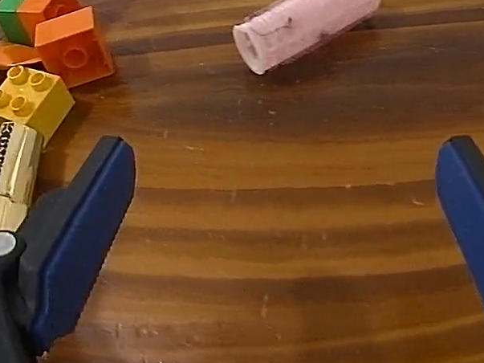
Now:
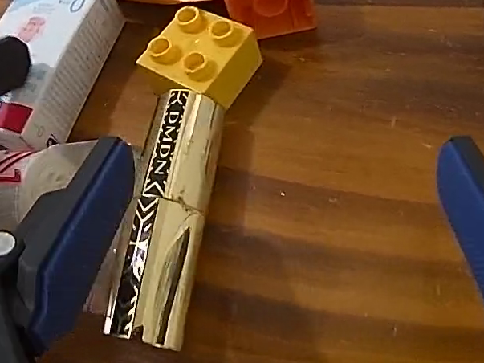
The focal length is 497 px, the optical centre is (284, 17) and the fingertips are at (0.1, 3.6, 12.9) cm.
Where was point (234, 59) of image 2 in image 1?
[47, 99]
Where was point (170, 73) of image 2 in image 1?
[3, 113]
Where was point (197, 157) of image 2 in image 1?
[19, 166]
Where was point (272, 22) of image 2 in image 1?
[78, 72]
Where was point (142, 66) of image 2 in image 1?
out of view
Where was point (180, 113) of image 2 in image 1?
[7, 138]
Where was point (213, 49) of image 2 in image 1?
[32, 93]
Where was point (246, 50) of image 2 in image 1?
[56, 92]
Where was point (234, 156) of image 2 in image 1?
[52, 170]
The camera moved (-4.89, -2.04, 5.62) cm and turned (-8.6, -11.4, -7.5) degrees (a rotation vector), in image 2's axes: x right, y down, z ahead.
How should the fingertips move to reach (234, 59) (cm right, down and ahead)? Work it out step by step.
In image 1: (47, 99)
Lens distortion: too large to triangulate
Estimated depth ≈ 16.5 cm
Right of the camera = (x − centre x) × depth / focal length = (234 − 284) × 16.5 / 497 = -1.7 cm
Down from the camera = (y − centre y) × depth / focal length = (59 − 17) × 16.5 / 497 = 1.4 cm
Offset = (right, down, depth) − fingertips = (-1.7, 1.4, 16.5) − (0.1, 3.6, 12.9) = (-1.8, -2.2, 3.6) cm
Between the fingers? no
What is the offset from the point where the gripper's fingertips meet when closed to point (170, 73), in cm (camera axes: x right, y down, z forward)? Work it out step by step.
In image 1: (3, 113)
Lens distortion: too large to triangulate
Estimated depth ≈ 16.1 cm
Right of the camera = (x − centre x) × depth / focal length = (170 − 284) × 16.1 / 497 = -3.7 cm
Down from the camera = (y − centre y) × depth / focal length = (73 − 17) × 16.1 / 497 = 1.8 cm
Offset = (right, down, depth) − fingertips = (-3.7, 1.8, 16.1) − (0.1, 3.6, 12.9) = (-3.8, -1.8, 3.2) cm
Between the fingers? no
